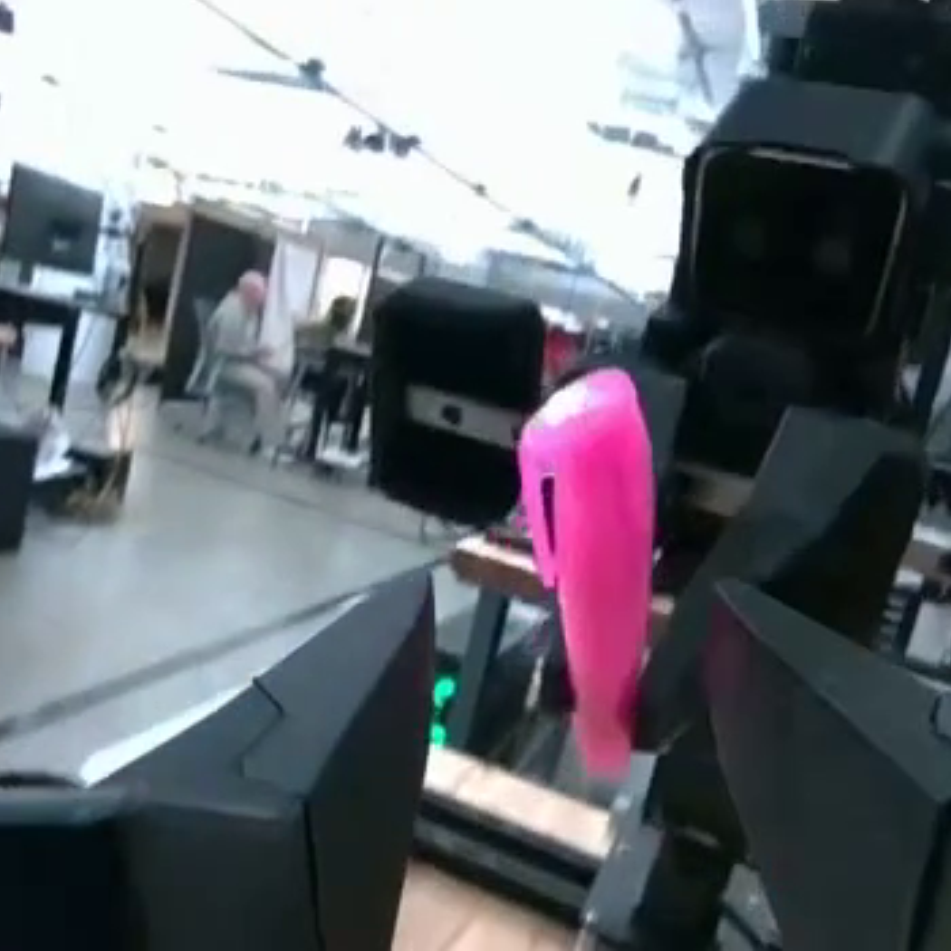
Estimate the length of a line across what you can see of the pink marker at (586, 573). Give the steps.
Real size ≈ 1.6 cm
Edges: (544, 578), (650, 567)
Size in pixels = √((650 − 544)² + (578 − 567)²) = 107 px
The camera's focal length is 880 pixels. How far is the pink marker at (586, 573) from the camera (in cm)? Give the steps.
Distance = focal length × real size ÷ size in pixels = 880 × 1.6 ÷ 107 = 13.2 cm
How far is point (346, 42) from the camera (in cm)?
521.8
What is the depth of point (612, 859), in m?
0.651
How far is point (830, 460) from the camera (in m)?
0.184
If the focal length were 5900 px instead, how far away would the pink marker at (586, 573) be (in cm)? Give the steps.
Distance = focal length × real size ÷ size in pixels = 5900 × 1.6 ÷ 107 = 88.2 cm
